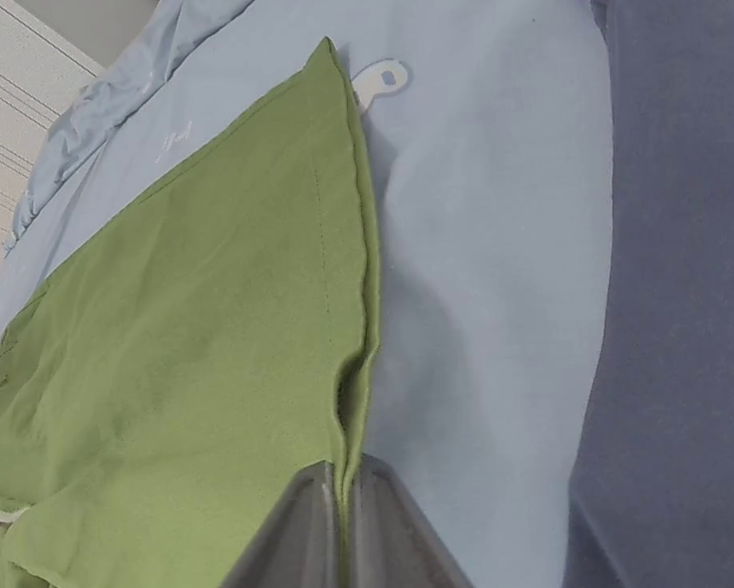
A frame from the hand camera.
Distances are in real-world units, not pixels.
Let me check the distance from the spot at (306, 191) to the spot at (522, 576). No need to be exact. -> 0.14 m
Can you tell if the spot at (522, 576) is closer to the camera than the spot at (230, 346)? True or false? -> True
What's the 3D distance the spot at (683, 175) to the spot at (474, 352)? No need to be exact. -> 0.07 m
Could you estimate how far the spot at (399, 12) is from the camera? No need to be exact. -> 0.19 m
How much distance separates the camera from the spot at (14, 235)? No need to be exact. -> 0.92 m
